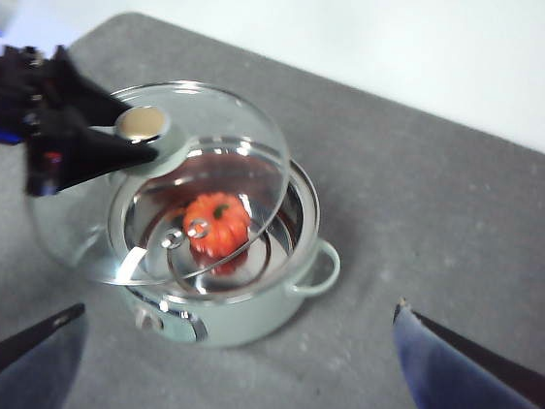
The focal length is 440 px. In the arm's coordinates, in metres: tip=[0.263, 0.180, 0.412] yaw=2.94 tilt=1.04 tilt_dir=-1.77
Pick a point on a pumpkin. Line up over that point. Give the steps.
Pumpkin: pixel (215, 225)
Where the gripper would land: below the picture
Offset right in the picture ≈ -0.028 m
Offset up in the picture ≈ 0.256 m
Picture right, in the arm's axes = (cos(yaw), sin(yaw)) = (cos(2.94), sin(2.94)) = (-0.980, 0.200)
Picture up, in the arm's axes = (-sin(yaw), cos(yaw)) = (-0.200, -0.980)
Move = offset right × picture right + offset up × picture up = -0.028 × (-0.980, 0.200) + 0.256 × (-0.200, -0.980) = (-0.024, -0.256) m
New position = tip + move = (0.263, 0.180) + (-0.024, -0.256) = (0.239, -0.076) m
Distance to move = √((-0.024)² + (-0.256)²) = 0.257 m
Already lined up (within 0.02 m)? 0.257 ≥ 0.02, so no
